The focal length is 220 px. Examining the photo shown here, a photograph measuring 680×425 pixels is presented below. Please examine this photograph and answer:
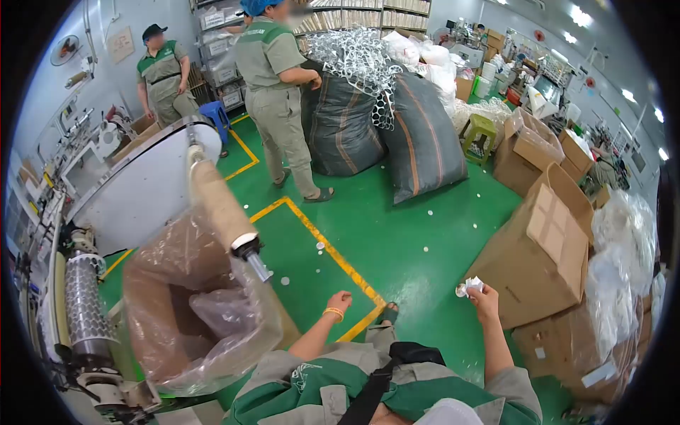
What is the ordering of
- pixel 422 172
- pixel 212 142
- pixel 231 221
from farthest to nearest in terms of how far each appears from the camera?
1. pixel 422 172
2. pixel 212 142
3. pixel 231 221

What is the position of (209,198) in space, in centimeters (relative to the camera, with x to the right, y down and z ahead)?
(-34.7, -4.2, 49.9)

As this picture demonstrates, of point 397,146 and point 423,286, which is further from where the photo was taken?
point 397,146

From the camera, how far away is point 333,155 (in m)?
1.61

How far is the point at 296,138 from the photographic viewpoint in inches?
47.94

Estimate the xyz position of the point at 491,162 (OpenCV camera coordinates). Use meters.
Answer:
(1.820, -0.626, 2.130)

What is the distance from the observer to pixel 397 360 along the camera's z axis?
12.20 inches

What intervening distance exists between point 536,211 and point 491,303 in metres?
0.83

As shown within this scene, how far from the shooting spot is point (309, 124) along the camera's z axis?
58.41 inches

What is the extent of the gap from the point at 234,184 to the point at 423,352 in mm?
1900

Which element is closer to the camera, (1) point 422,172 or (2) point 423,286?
(2) point 423,286

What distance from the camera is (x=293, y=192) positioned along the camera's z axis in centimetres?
177.2

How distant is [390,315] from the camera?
1.15m

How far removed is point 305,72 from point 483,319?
1.16m

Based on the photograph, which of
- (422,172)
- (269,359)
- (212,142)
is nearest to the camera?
(269,359)

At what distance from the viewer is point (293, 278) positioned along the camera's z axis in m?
1.35

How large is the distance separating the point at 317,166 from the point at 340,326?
1246 millimetres

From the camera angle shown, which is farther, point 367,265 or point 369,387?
point 367,265

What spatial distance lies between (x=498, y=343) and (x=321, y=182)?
5.347 ft

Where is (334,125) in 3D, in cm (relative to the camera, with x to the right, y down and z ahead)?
(-4.6, -61.5, 143.7)

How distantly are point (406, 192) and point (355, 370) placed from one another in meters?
1.35

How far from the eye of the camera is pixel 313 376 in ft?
0.65

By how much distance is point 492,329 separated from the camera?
34.3cm
